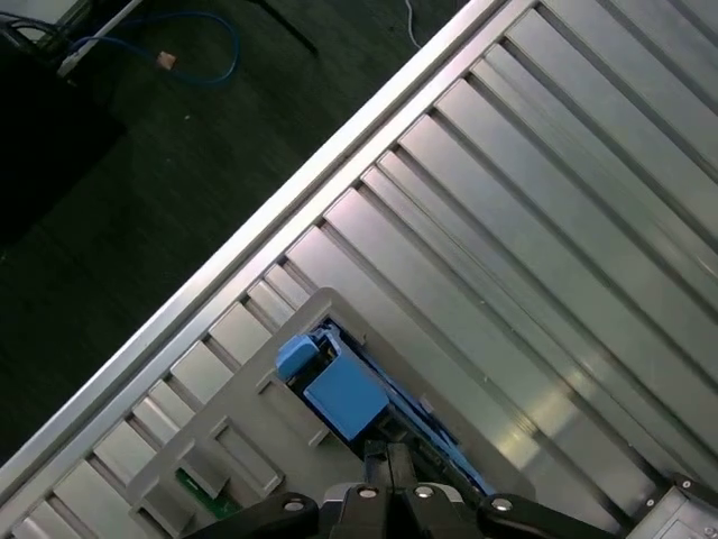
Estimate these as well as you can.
In the comparison between the spot at pixel [640, 432] and the spot at pixel [30, 328], the closer to the camera is the spot at pixel [640, 432].
In camera coordinates, the disk seen at [341, 393] has a depth of 6.6 in.
By my estimate, the spot at pixel [595, 364] is 13.0 in from the camera.
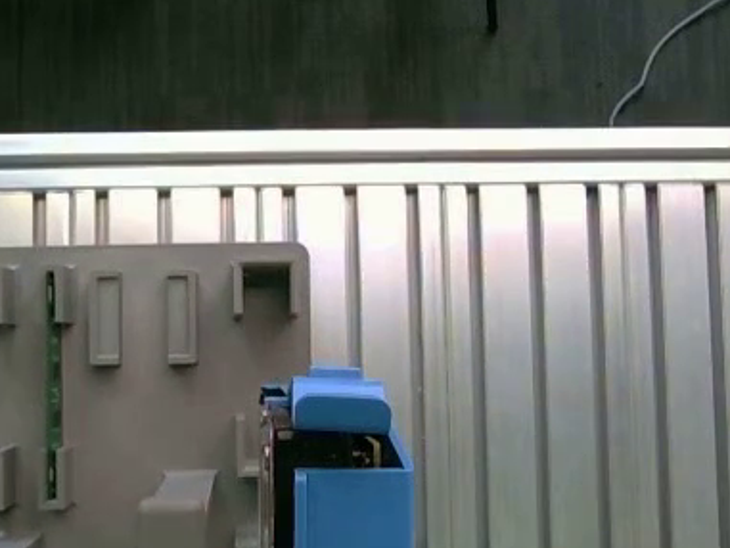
In the comparison between the spot at pixel [677, 428] and the spot at pixel [403, 96], the closer to the camera is the spot at pixel [677, 428].
In camera coordinates, the spot at pixel [514, 22] has a depth of 55.7 in.
By my estimate, the grey fixture plate seen at [142, 411] is 17.7 in from the camera.
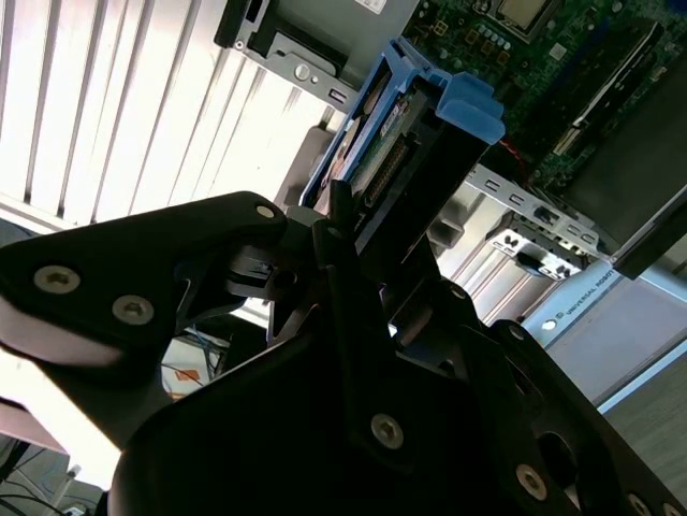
In the comparison between the spot at pixel [508, 497] and the spot at pixel [414, 327], the closer to the camera is the spot at pixel [508, 497].
In camera coordinates, the disk seen at [403, 145] has a depth of 5.1 in.
By my estimate, the spot at pixel [283, 349] is 3.2 in from the camera.
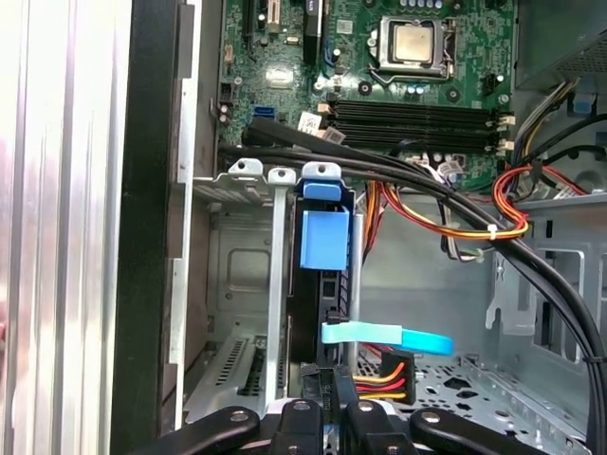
In the comparison between the disk seen at [310, 314] and the spot at pixel [518, 331], the closer to the camera is the disk seen at [310, 314].
In camera coordinates, the spot at pixel [508, 369] has a depth of 12.1 in.
By my estimate, the spot at pixel [29, 333] is 12.7 in from the camera.
